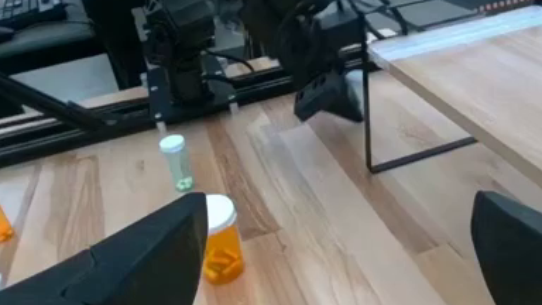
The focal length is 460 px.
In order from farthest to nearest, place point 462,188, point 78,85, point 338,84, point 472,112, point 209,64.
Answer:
point 78,85 → point 209,64 → point 338,84 → point 462,188 → point 472,112

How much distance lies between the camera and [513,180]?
0.456 m

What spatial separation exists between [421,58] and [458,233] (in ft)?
0.531

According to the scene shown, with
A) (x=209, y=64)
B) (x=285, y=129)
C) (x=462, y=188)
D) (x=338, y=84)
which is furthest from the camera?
(x=209, y=64)

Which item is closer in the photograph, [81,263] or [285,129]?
[81,263]

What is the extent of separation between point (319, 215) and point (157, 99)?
36.2 centimetres

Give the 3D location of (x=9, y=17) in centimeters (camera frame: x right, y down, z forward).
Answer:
(-58.9, -30.5, 105.3)

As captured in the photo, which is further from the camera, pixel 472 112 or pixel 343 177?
pixel 343 177

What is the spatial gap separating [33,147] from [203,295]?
403 millimetres

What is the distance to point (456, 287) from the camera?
0.359 m

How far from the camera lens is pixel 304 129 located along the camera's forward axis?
2.021 ft

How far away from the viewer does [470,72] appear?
348 millimetres

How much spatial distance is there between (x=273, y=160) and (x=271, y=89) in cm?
18.5

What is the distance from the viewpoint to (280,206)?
48.2cm

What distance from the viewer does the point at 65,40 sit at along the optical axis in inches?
38.65

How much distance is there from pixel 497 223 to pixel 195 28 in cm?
56.7

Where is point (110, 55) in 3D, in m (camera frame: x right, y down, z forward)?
(-0.351, -0.214, 1.024)

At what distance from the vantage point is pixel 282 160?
0.559m

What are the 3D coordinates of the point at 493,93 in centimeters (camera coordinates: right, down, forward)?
(15.9, -4.2, 31.4)

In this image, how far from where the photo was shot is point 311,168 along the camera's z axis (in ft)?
1.753

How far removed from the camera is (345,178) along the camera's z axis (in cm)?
50.7

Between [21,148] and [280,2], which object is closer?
[280,2]

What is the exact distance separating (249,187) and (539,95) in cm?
31.3
